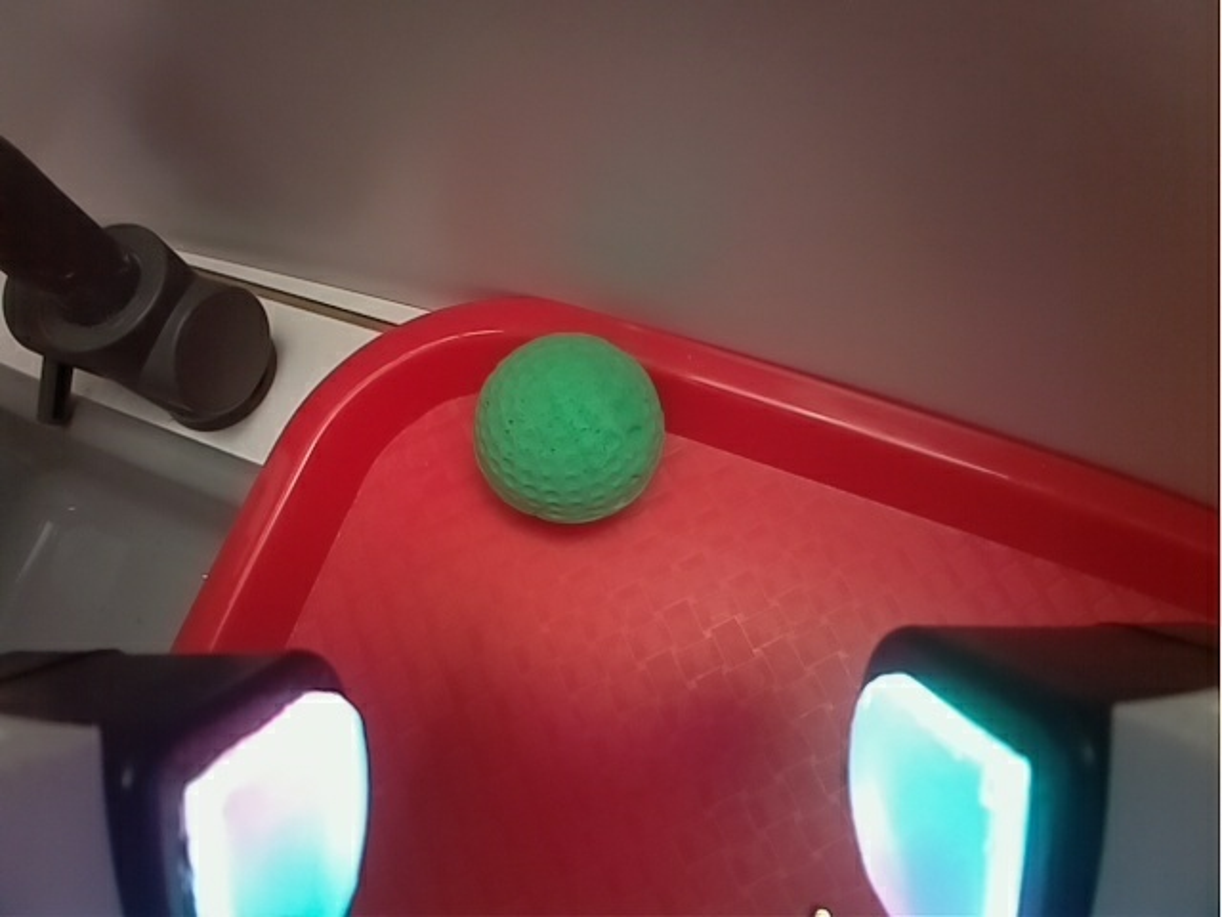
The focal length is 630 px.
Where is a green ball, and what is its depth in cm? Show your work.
Position in the image: (569, 430)
Endpoints: (569, 335), (569, 522)
Span in pixels = 522 - 335 = 187 px
True span: about 4.0 cm
Distance = focal length * true span / span in pixels = 630 * 4.0 / 187 = 13.5 cm
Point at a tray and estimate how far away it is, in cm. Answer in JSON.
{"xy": [608, 705], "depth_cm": 14.2}
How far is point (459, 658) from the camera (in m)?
0.15
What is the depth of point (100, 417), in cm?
17.4
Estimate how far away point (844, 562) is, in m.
0.15
